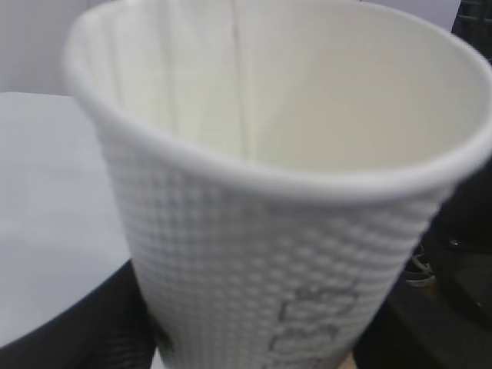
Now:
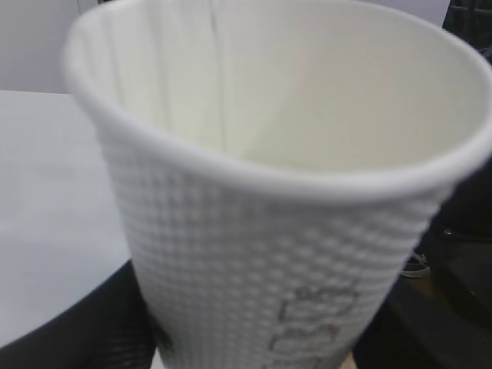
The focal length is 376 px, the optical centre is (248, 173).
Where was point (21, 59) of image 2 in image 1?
[27, 60]
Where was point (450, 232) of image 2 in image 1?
[456, 243]
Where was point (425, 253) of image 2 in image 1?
[430, 262]
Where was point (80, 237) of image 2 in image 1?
[82, 239]
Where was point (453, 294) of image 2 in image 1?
[459, 305]
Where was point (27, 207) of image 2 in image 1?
[30, 208]
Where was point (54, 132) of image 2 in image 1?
[59, 134]
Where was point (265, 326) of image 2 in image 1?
moved
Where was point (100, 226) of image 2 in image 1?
[102, 229]
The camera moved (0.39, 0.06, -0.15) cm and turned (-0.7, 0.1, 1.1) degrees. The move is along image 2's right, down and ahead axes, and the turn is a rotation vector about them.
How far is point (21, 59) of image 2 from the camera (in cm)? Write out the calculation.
Same point in image 1: (27, 60)
Lens distortion: small
With the camera's turn undone = (27, 60) rotated by (0.7, -0.1, -1.1) degrees = (23, 59)
Disparity in x = 23 - 21 = 2 px, too small to triangulate
Depth ≈ 52.5 cm
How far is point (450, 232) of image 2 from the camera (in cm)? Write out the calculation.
Same point in image 1: (456, 243)
Lens distortion: small
With the camera's turn undone = (456, 243) rotated by (0.7, -0.1, -1.1) degrees = (456, 234)
Disparity in x = 456 - 450 = 6 px, too small to triangulate
Depth ≈ 30.2 cm
